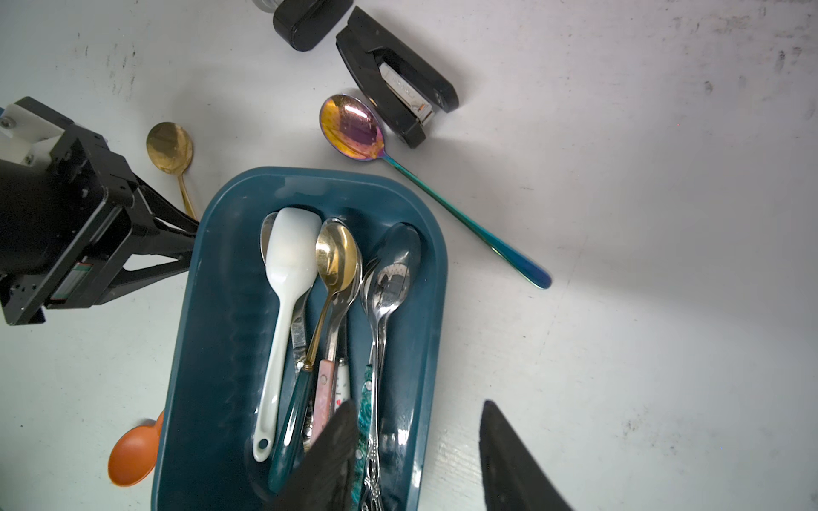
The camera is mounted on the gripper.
Calling sorted(objects, key=lambda o: o.y) on pixel coordinates with y pointing down, which is last, the white spoon near [291, 267] or the black stapler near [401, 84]?
the white spoon
If the image is covered over from the bottom upward, is the white spoon near [291, 267] hidden before the black stapler?
yes
